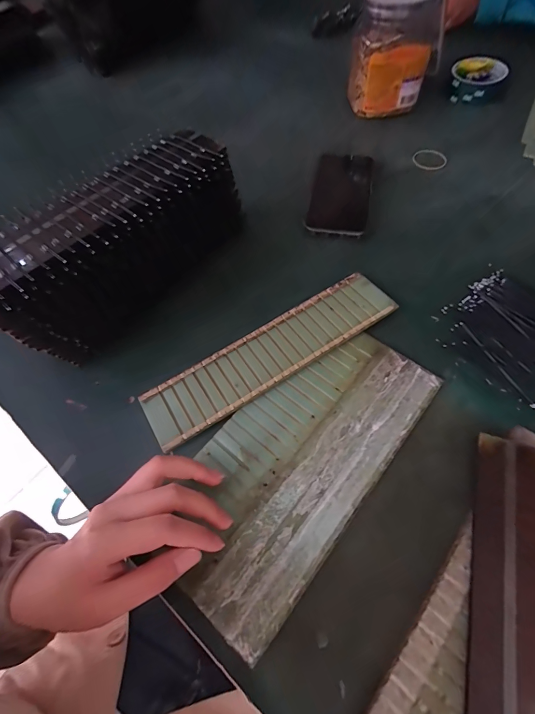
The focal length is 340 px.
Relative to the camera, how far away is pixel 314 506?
270mm

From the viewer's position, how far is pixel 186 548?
0.735ft

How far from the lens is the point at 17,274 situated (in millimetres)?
262

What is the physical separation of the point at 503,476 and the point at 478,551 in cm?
6.0

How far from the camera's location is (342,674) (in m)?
0.22

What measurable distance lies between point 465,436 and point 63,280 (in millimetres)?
361

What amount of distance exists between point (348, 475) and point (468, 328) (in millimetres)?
196

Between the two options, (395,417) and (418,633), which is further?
(395,417)

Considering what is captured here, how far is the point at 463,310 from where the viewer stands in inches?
14.06

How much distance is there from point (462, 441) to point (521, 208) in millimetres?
333

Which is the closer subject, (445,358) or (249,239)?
(445,358)

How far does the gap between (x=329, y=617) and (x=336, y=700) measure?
43 millimetres

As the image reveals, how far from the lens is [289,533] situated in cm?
26.2

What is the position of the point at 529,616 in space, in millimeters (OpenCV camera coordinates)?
(173, 171, 225)

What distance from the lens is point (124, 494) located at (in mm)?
238

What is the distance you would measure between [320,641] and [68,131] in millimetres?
983

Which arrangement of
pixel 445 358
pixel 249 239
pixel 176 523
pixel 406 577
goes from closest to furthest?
pixel 176 523 < pixel 406 577 < pixel 445 358 < pixel 249 239

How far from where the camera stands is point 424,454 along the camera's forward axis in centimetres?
28.7

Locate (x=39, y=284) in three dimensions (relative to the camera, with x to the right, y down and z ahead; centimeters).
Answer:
(-17.6, -5.6, 26.3)

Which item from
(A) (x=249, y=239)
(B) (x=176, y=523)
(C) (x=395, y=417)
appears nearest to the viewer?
(B) (x=176, y=523)

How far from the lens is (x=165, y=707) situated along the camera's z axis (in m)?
0.31

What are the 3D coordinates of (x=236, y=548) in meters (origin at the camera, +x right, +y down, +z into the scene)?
(-0.024, 0.145, 0.258)

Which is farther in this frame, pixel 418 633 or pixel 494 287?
pixel 494 287
